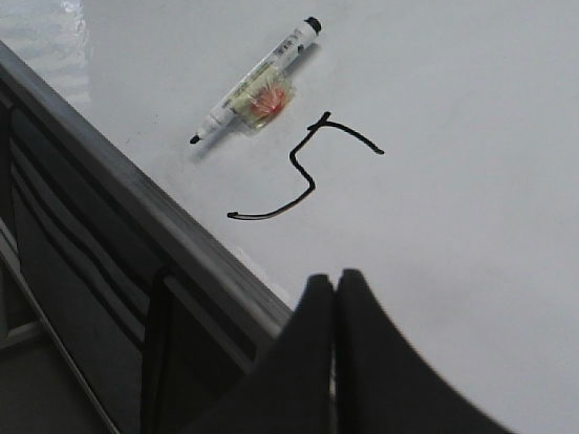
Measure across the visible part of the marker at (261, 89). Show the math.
Real span: about 3.8 cm
Edges: (246, 74), (281, 109)
Span in pixels = sqrt((281 - 246)^2 + (109 - 74)^2) = 49 px
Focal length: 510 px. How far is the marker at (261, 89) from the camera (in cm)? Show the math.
Depth = focal length * real span / span in pixels = 510 * 3.8 / 49 = 39.6 cm
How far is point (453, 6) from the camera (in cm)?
37.3
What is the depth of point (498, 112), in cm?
32.0
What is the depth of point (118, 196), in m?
0.427
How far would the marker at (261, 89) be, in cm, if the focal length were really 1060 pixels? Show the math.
Depth = focal length * real span / span in pixels = 1060 * 3.8 / 49 = 82.2 cm
